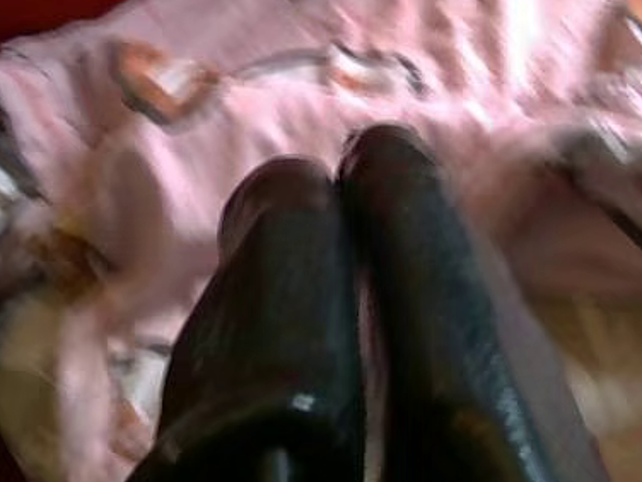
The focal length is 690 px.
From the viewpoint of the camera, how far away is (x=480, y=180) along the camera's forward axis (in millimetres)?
379

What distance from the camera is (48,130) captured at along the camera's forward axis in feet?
1.675

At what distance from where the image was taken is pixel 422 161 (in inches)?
3.47

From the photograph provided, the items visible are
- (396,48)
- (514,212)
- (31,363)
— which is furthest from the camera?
(396,48)

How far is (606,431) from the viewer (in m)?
0.344

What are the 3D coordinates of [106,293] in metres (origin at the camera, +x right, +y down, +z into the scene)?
(-0.141, 0.033, 0.451)

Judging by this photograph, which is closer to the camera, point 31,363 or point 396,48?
point 31,363

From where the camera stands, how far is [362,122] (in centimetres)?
44.2

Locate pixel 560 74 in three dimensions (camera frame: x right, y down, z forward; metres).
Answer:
(0.180, -0.126, 0.503)

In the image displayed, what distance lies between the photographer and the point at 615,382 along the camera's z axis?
0.358 m

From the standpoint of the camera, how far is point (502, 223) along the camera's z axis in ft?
1.230

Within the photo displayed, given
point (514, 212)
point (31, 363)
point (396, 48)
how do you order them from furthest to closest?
point (396, 48), point (31, 363), point (514, 212)

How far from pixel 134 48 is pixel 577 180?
336mm

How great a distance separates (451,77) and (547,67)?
0.073 meters

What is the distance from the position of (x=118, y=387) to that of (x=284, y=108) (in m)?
0.204

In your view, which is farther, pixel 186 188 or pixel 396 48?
pixel 396 48

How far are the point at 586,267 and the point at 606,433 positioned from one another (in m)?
0.089

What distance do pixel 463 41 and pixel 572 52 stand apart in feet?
0.289

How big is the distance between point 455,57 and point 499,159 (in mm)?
203

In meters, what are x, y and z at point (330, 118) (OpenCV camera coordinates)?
(0.005, -0.082, 0.447)

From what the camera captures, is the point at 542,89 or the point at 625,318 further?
the point at 542,89

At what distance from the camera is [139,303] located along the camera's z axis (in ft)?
1.433

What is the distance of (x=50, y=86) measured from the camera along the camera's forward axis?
52.7 centimetres
